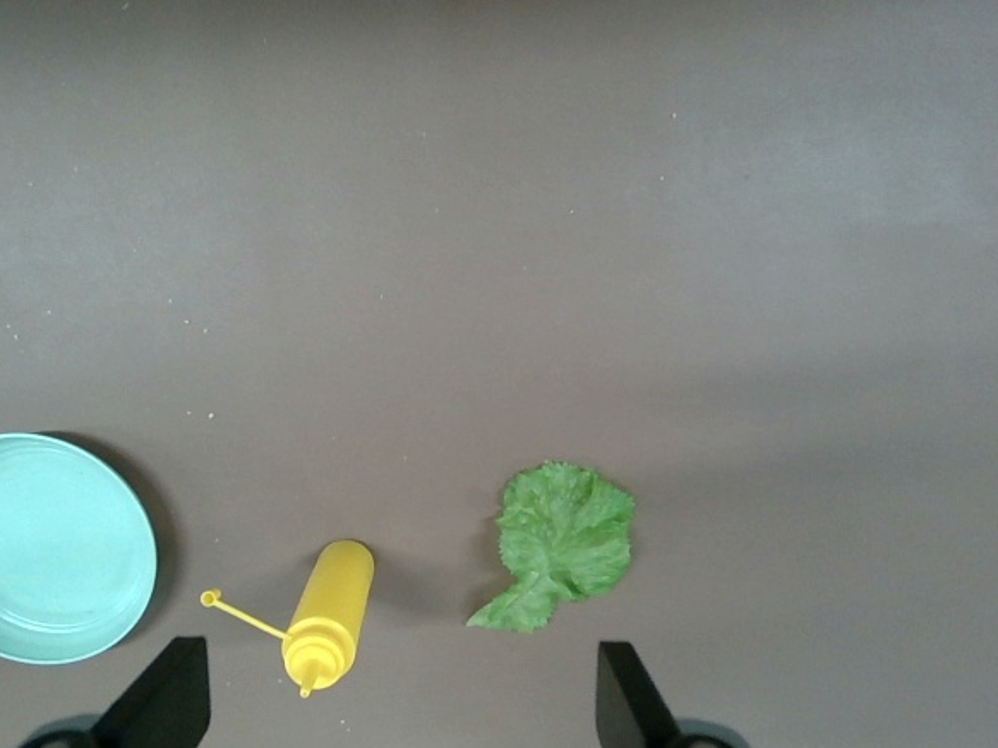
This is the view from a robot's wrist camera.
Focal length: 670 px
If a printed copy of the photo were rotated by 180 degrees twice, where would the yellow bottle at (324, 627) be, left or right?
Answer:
Left
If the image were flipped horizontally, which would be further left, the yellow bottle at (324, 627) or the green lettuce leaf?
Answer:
The green lettuce leaf
